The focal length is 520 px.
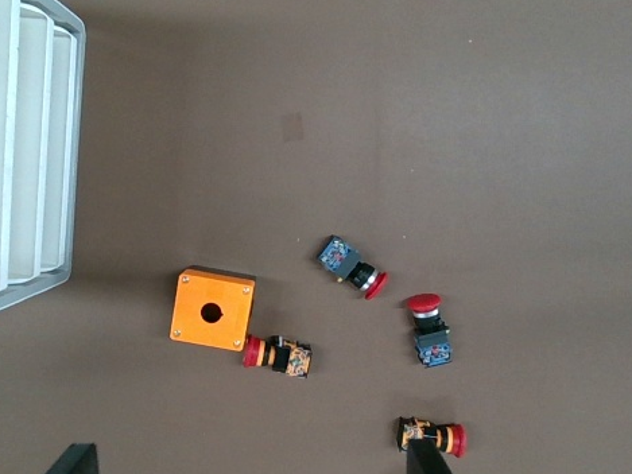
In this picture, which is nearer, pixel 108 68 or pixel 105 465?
pixel 108 68

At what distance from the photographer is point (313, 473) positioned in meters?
0.62

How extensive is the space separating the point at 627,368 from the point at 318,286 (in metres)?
0.38

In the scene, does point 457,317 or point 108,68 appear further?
point 457,317

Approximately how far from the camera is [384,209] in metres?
0.59

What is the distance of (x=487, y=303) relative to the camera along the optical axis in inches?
24.17

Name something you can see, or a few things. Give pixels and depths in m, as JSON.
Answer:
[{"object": "orange box", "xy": [213, 311], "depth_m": 0.544}]

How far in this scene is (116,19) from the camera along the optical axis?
1.826 feet

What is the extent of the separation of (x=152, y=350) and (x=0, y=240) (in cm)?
22.9

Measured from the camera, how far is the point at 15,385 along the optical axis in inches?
23.22

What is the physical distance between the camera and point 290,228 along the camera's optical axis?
23.25 inches

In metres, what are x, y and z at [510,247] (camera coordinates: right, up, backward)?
(0.221, -0.012, -0.608)

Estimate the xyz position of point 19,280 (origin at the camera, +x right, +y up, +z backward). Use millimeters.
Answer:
(-279, -41, -474)

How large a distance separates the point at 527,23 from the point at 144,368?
57.7 centimetres

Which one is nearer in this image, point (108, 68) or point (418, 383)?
point (108, 68)

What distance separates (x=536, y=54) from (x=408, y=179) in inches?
7.60

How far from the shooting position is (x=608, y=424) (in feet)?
2.10

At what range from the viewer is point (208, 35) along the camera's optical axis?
564 mm
